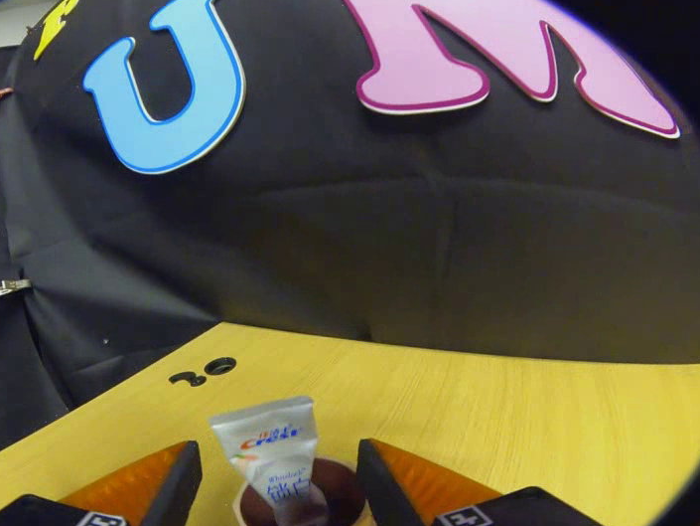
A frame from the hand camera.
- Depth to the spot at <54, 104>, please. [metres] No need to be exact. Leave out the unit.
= 0.36
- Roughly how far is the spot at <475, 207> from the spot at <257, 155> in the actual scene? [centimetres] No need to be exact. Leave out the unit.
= 25
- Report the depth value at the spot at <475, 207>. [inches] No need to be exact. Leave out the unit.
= 12
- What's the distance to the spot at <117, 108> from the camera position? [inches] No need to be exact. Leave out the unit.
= 13
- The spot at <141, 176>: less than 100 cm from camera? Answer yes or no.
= yes
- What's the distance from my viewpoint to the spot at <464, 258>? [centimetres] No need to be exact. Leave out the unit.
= 34
